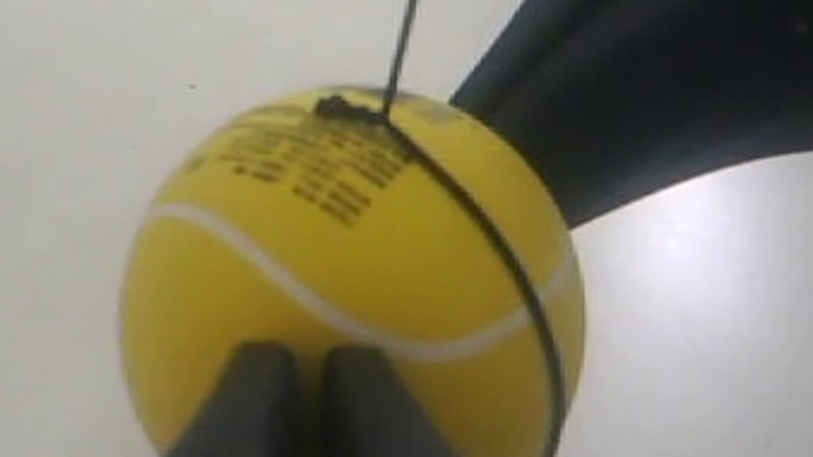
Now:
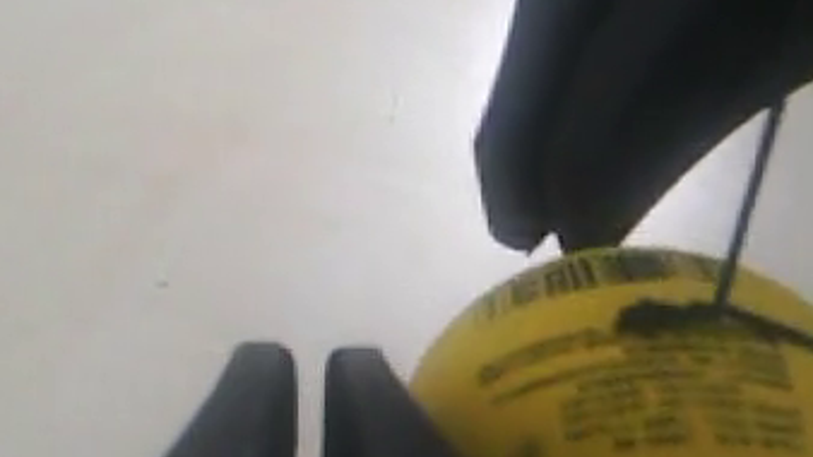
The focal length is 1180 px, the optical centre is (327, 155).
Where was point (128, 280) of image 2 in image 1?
hidden
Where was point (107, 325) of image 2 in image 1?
hidden
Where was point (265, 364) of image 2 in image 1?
on the gripper
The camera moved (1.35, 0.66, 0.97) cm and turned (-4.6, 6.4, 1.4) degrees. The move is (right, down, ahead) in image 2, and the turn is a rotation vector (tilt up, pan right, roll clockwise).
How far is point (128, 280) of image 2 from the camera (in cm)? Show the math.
Match in image 1: hidden, so can't triangulate
Estimated depth ≈ 42.3 cm
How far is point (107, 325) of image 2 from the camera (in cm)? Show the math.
Match in image 1: hidden, so can't triangulate
Estimated depth ≈ 40.0 cm
